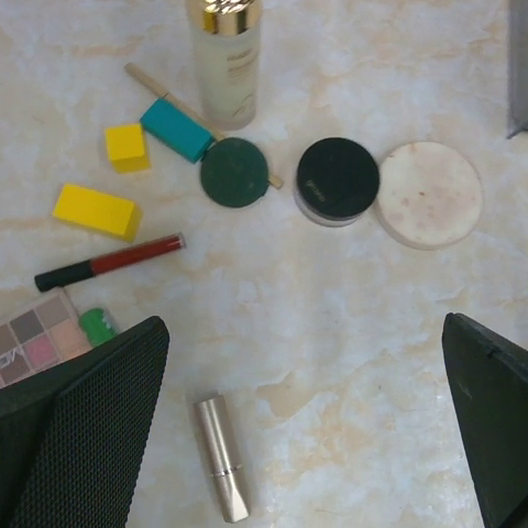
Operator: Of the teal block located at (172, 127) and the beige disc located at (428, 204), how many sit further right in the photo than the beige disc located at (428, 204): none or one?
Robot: None.
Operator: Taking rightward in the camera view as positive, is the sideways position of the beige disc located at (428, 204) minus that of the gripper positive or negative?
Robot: Positive.
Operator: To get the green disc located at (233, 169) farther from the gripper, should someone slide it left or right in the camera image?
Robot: Left.
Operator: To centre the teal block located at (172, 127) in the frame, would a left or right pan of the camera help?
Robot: Left.
